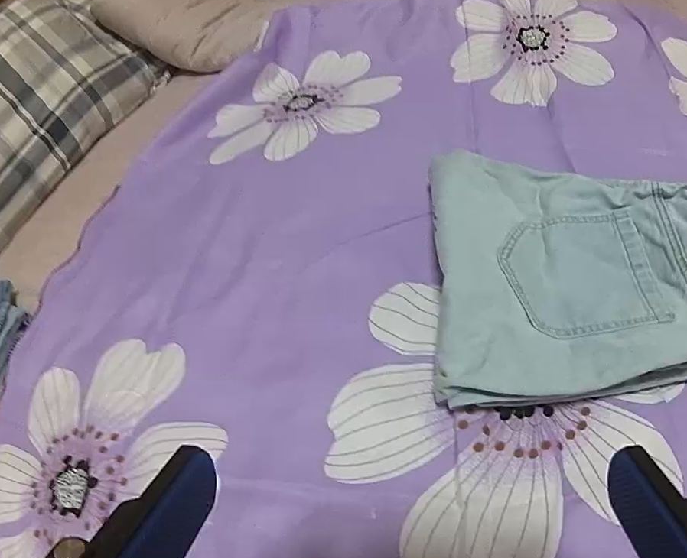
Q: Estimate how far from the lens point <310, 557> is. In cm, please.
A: The depth is 21.6 cm.
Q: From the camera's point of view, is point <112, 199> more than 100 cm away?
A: no
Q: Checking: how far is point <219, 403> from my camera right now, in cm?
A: Estimated at 29.5 cm.
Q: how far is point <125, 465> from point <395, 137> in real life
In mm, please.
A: ~392 mm
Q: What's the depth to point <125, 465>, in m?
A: It's about 0.273 m away.
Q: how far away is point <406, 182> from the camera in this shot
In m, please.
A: Estimated at 0.419 m.
